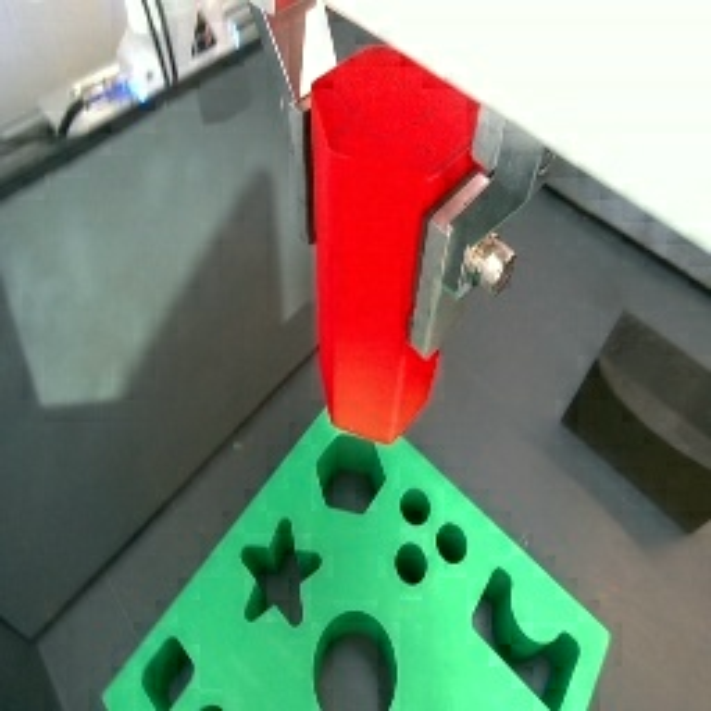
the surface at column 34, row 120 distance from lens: 0.651 metres
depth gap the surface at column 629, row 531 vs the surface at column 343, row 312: 0.212 metres
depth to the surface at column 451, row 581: 0.295 metres
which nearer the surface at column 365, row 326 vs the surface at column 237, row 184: The surface at column 365, row 326
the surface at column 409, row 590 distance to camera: 0.293 metres
